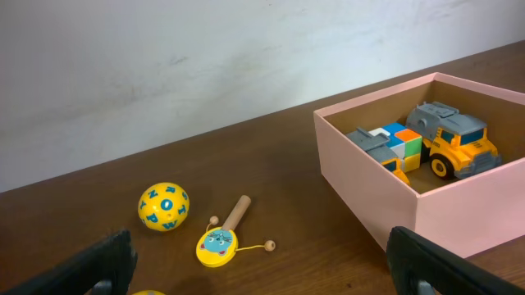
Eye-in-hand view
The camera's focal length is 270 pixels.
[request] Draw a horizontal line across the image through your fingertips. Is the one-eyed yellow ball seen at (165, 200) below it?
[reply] no
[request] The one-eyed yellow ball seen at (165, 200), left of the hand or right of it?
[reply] left
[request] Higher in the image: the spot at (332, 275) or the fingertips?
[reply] the fingertips
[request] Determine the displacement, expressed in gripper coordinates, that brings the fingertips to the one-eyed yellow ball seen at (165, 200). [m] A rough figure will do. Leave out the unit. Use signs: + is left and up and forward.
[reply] (+0.12, -0.14, +0.20)
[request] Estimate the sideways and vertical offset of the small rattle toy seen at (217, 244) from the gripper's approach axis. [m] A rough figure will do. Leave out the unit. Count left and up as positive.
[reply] (+0.05, -0.17)
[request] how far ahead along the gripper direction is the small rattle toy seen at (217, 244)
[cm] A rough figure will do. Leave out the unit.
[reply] 16
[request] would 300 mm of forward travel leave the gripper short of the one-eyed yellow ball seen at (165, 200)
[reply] no
